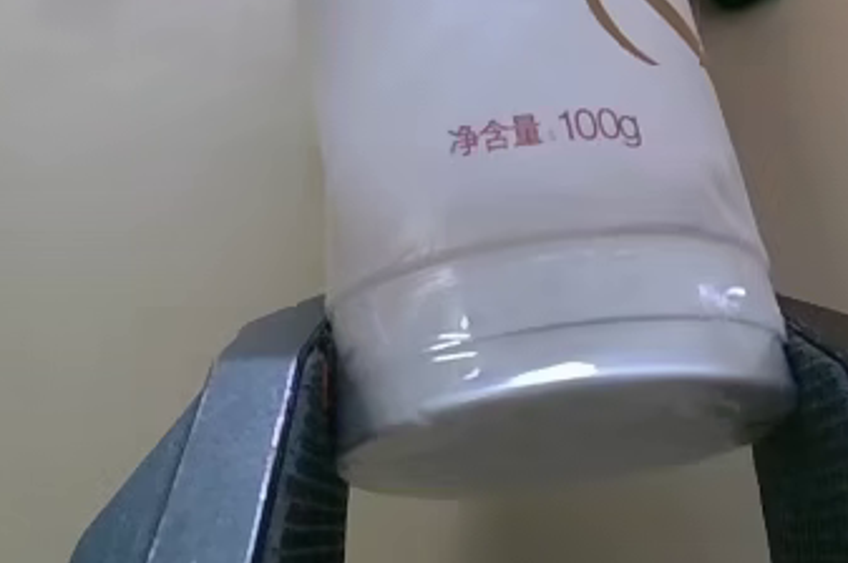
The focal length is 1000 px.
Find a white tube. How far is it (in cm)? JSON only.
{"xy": [554, 305], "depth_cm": 7.5}
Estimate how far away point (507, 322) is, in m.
0.075
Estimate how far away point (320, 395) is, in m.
0.079
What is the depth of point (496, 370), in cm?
7.3
